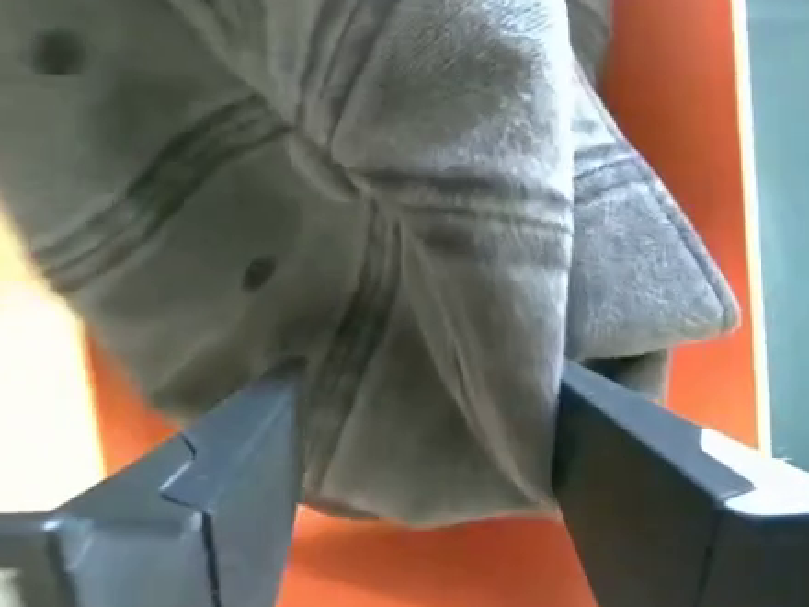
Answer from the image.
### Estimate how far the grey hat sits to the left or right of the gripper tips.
left: 0.6 inches

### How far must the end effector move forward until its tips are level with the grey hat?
roughly 0.4 inches

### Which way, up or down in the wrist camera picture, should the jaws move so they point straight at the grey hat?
up

